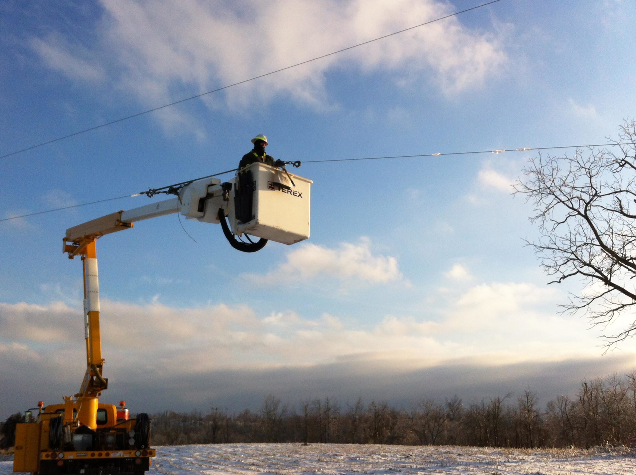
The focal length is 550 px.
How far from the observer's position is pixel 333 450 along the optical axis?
24.1 metres

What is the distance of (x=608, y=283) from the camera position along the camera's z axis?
19.6m

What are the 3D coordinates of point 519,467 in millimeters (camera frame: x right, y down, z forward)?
(5721, 6538, 15494)

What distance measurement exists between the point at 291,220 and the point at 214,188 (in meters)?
2.14

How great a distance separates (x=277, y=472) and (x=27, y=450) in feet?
23.6

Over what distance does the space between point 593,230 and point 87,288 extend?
678 inches

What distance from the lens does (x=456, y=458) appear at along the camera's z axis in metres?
18.5

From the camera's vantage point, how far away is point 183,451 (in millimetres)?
26284

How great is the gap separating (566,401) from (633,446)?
53097 millimetres

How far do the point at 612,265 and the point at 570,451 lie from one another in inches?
314

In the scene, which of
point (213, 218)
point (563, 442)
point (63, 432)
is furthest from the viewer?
point (563, 442)

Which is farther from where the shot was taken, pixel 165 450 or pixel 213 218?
pixel 165 450

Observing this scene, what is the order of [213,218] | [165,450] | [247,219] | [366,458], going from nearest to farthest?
[247,219] < [213,218] < [366,458] < [165,450]

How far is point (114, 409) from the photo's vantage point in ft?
43.4

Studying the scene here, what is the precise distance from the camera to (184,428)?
75594 mm

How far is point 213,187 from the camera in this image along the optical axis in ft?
30.5

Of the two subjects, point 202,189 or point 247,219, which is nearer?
point 247,219

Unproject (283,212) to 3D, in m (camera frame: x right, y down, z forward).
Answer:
(-0.49, -0.35, 7.68)

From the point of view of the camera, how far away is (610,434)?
1560 inches

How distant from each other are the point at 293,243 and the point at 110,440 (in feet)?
24.5

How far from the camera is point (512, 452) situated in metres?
21.1

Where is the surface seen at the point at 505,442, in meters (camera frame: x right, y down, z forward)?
(23.54, 25.65, 68.30)
